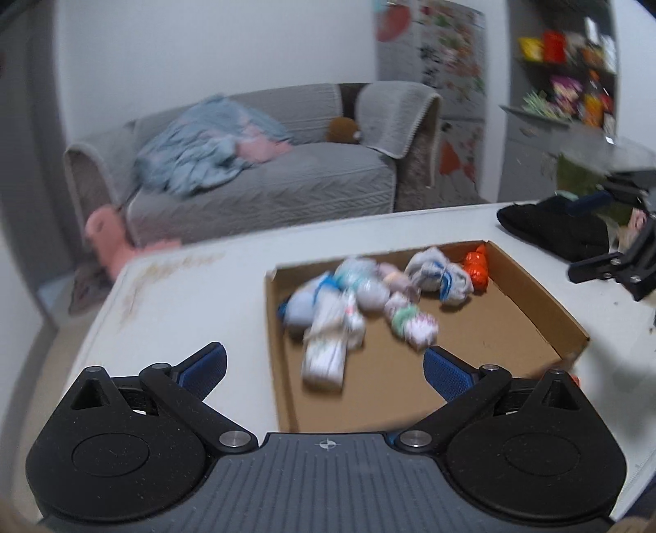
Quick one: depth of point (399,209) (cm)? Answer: about 140.8 cm
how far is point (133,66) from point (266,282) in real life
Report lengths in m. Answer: about 1.827 m
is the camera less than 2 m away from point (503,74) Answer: yes
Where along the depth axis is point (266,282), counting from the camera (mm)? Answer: about 352 mm
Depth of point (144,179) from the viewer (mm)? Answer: about 1173 mm
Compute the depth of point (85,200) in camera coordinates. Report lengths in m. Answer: about 0.953 m
